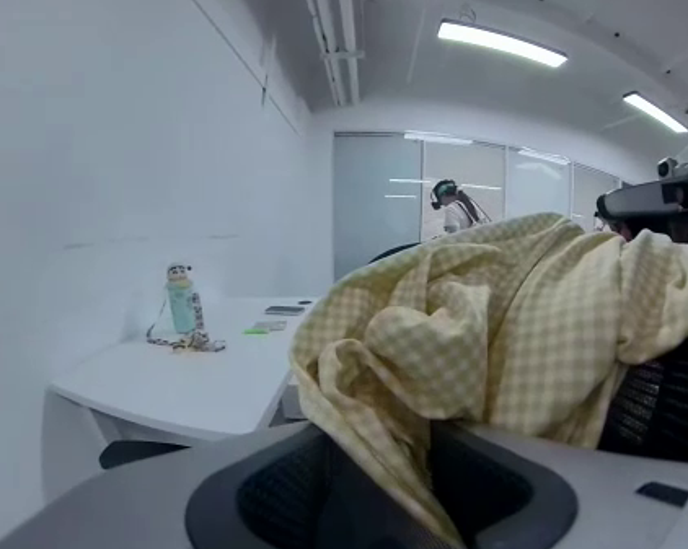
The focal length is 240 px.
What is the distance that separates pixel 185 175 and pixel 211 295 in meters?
0.564

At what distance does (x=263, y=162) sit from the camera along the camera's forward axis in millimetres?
1722

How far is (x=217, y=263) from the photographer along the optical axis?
1.237 metres

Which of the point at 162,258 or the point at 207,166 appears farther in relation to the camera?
the point at 207,166

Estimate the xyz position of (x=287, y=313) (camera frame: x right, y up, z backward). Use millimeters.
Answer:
(-215, -145, -929)

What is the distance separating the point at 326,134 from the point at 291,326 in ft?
9.004

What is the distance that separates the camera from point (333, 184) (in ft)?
9.583

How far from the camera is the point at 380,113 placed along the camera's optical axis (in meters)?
2.726

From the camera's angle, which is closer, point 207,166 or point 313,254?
point 207,166

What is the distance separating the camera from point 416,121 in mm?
2694

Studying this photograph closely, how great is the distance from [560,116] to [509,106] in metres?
0.839

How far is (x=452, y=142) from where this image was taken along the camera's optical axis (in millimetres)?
2694

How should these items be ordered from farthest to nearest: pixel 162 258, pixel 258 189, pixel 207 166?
1. pixel 258 189
2. pixel 207 166
3. pixel 162 258

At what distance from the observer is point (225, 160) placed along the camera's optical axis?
127.2cm

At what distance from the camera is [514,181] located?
266.3 centimetres

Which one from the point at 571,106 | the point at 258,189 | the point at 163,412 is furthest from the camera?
the point at 571,106

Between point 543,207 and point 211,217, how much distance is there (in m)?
3.669

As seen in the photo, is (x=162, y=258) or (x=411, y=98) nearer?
(x=162, y=258)

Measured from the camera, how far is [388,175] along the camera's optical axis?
284.0 cm

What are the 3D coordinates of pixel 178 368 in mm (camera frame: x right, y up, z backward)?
(-392, -207, -509)

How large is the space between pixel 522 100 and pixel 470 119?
2.880ft

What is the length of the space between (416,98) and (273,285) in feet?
8.973

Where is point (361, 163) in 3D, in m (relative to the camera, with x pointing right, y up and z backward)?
(0.178, 1.322, -2.854)
